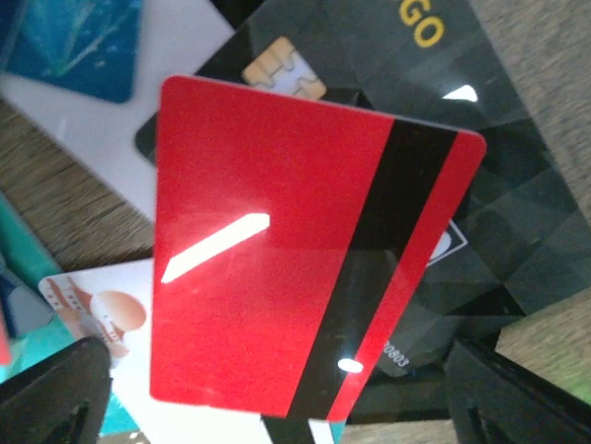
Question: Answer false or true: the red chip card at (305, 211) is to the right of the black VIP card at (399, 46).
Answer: false

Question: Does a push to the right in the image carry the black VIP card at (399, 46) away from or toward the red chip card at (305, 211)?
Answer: away from

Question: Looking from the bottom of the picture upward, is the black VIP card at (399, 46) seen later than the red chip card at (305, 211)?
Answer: yes

